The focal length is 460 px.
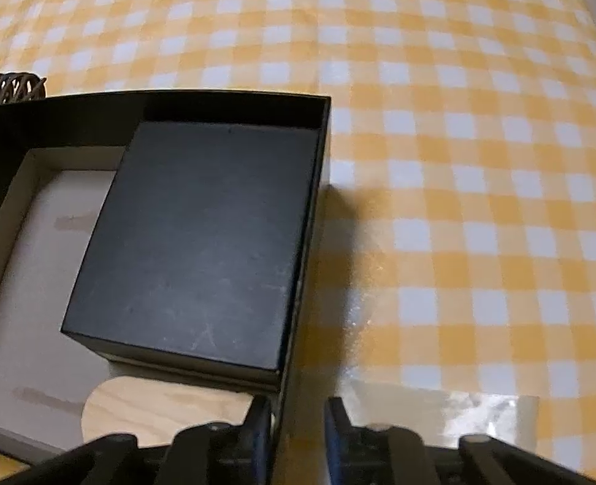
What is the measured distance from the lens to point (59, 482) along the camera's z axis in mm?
65

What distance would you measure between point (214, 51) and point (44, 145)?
0.443 feet

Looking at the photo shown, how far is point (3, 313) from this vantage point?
0.233 meters

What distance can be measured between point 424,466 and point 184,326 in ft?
0.393

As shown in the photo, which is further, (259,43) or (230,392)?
(259,43)

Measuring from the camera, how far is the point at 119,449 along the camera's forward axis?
0.252 feet

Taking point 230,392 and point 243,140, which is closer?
point 230,392

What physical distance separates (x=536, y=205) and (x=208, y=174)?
0.616 ft

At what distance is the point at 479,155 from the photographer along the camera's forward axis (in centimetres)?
26.1

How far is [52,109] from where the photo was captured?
0.224 meters

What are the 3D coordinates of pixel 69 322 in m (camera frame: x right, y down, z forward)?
(-0.098, 0.032, 0.175)

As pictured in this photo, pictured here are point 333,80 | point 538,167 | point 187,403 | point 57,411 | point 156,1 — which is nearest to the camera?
point 187,403

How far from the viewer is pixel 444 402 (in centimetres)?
20.0

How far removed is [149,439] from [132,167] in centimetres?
12.7

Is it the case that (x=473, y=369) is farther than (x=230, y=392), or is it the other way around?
(x=473, y=369)

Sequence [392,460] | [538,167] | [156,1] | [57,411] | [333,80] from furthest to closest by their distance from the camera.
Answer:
[156,1] → [333,80] → [538,167] → [57,411] → [392,460]

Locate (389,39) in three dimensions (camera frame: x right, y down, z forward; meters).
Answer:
(0.065, -0.147, 0.301)

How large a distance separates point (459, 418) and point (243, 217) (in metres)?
0.136

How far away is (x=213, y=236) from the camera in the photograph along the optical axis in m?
0.187

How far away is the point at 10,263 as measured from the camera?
24.7 centimetres

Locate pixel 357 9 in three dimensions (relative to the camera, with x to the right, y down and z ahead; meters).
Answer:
(0.044, -0.179, 0.315)

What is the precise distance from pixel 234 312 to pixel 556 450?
0.174 metres

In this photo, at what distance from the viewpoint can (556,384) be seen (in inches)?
7.90
